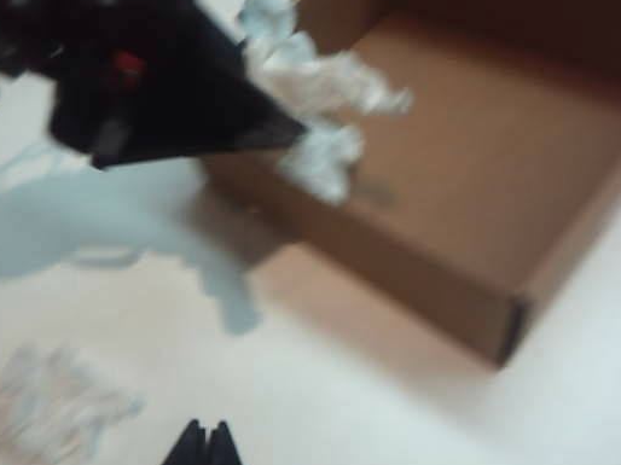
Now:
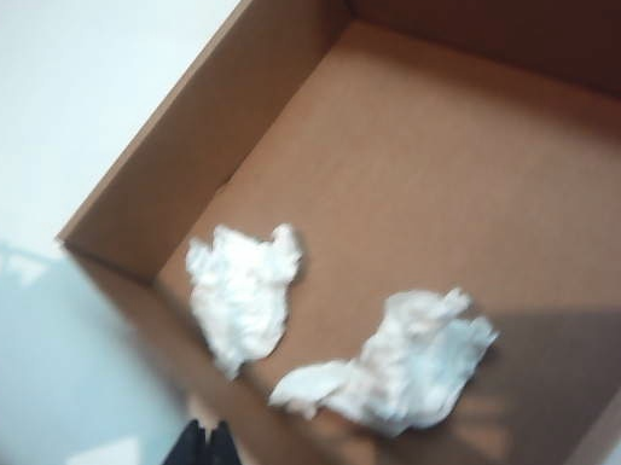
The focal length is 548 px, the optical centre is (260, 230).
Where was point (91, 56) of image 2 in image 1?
hidden
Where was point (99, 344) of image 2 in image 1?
[152, 227]
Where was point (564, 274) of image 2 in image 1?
[546, 167]
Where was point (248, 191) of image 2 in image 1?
hidden
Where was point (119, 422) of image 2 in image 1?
[176, 280]
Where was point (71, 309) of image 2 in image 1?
[120, 203]
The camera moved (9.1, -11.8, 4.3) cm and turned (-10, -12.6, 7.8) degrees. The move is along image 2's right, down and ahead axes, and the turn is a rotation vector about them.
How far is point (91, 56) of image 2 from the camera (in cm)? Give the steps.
In image 1: hidden, so can't triangulate
Depth by eye ≈ 41.1 cm
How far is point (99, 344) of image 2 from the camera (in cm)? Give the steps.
In image 1: (152, 227)
Lens distortion: small
Corrected for the turn = (152, 227) rotated by (10, 12.6, -7.8) degrees = (267, 138)
Shift in y = 138 - 344 = -206 px
Pixels from centre = 138 - 230 = -92 px
Depth = (focal length * move down - pixels from centre * move ahead) / shift = (548 * (-11.8) - (-92) * 4.3) / (-206) = (-6466.4 - (-395.6)) / (-206) = -6070.8 / (-206) = 29.5 cm
